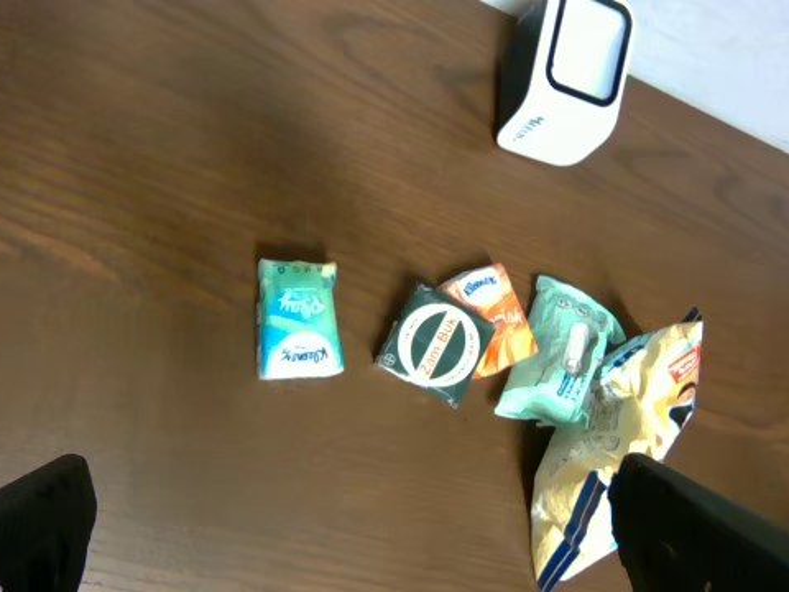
<question>Does the TCP fall short of the snack bag at pixel (480, 288) after 4.9in along its heading? Yes or no?</question>
<answer>yes</answer>
<question>Does the TCP fall short of the green ointment box at pixel (433, 351) after 7in along its heading? Yes or no?</question>
<answer>yes</answer>
<question>From the jaws, how far left or right is the green ointment box at pixel (433, 351)?</question>
<answer>2.2in right</answer>
<question>how much left or right till im lined up with the snack bag at pixel (480, 288)</question>
<answer>3.8in right</answer>
